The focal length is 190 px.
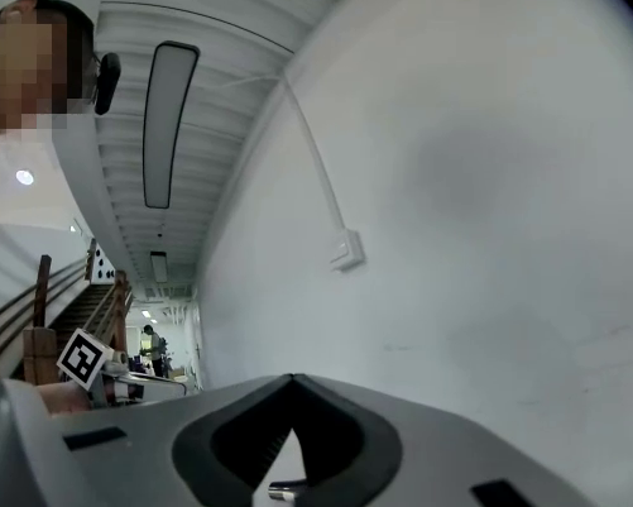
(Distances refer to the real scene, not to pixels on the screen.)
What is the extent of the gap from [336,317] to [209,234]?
2134mm

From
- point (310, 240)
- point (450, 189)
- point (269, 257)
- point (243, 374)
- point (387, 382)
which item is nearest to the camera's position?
point (450, 189)

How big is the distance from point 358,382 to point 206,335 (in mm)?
2453

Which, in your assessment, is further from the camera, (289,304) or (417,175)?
(289,304)

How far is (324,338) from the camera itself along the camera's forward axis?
1.854 feet

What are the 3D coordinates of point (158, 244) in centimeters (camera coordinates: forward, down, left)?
(214.5, -18.5, 217.5)

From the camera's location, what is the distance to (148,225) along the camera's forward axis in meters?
1.776

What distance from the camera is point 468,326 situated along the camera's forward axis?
290 millimetres

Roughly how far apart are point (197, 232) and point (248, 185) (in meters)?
1.520

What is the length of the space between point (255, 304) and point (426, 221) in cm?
87.8

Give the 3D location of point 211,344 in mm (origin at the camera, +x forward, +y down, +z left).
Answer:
(1924, 1086, 1263)

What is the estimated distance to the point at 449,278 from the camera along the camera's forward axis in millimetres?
332

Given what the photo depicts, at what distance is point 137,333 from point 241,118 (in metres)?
7.553

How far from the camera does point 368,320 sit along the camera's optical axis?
457 millimetres

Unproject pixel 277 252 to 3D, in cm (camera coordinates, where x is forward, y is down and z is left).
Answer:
(82.3, -0.7, 17.1)

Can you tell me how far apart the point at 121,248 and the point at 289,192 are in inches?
105.58

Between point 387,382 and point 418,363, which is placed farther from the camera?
point 387,382

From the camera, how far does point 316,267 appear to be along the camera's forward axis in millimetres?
621

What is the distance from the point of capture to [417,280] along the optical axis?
379 mm

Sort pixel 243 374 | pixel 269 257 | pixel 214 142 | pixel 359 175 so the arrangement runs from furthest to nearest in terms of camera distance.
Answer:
1. pixel 214 142
2. pixel 243 374
3. pixel 269 257
4. pixel 359 175

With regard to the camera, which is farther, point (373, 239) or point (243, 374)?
point (243, 374)

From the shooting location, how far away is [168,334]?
192.73 inches

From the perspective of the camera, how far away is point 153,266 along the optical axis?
201.6 centimetres
